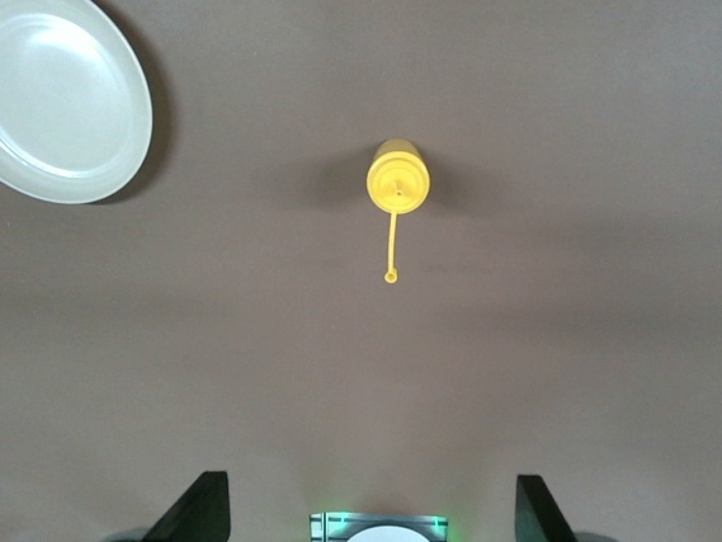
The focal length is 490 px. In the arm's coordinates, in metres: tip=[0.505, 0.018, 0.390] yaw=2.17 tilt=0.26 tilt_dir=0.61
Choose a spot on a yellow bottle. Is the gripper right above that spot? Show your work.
Yellow bottle: pixel (399, 174)
Spot straight below the gripper: (393, 226)
Gap right in the picture ≈ 0.009 m
Gap up in the picture ≈ 0.073 m
Picture right, in the arm's axes = (cos(yaw), sin(yaw)) = (cos(2.17), sin(2.17)) = (-0.564, 0.826)
Picture up, in the arm's axes = (-sin(yaw), cos(yaw)) = (-0.826, -0.564)
Move = gap right × picture right + gap up × picture up = 0.009 × (-0.564, 0.826) + 0.073 × (-0.826, -0.564) = (-0.065, -0.034) m
Goal = tip + move = (0.505, 0.018) + (-0.065, -0.034) = (0.440, -0.016) m
Distance to move = √((-0.065)² + (-0.034)²) = 0.073 m
Lined up (within 0.02 m)? 0.073 ≥ 0.02, so no
